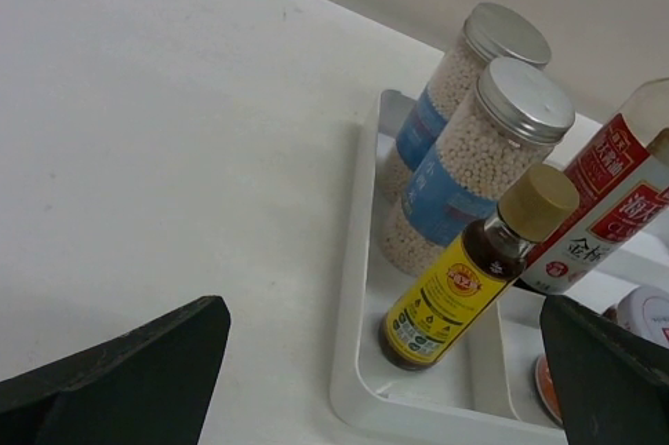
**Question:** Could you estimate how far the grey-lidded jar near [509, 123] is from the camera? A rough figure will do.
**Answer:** 0.28 m

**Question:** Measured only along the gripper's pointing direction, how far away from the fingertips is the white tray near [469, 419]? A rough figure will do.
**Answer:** 0.03 m

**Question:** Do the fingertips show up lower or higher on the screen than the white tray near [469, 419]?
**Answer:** higher

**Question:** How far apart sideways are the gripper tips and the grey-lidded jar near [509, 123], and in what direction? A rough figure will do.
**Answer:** right by 0.06 m

